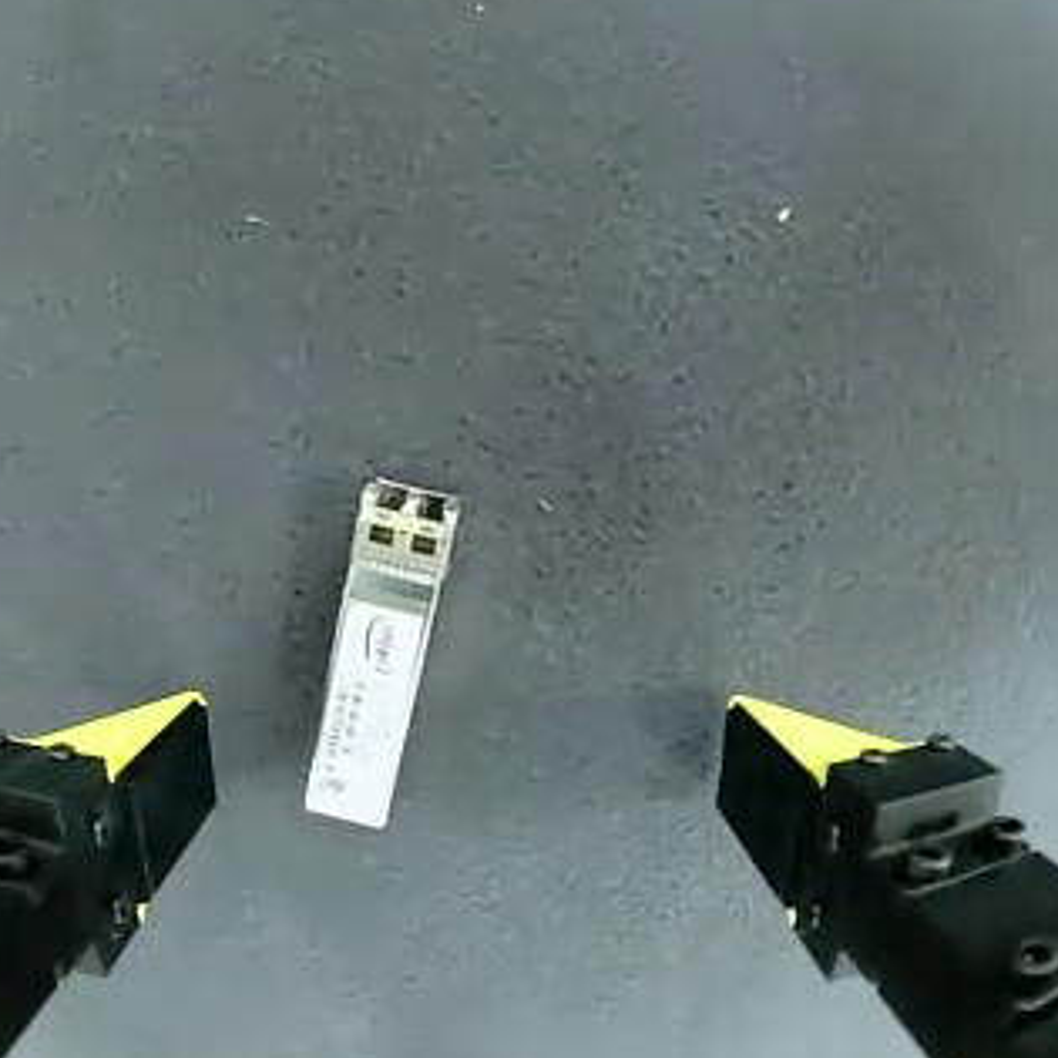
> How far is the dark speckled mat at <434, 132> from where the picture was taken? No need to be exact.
approx. 11 cm
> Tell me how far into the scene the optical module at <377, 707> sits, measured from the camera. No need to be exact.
approx. 10 cm
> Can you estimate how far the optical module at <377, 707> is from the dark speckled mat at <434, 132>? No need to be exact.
approx. 9 cm
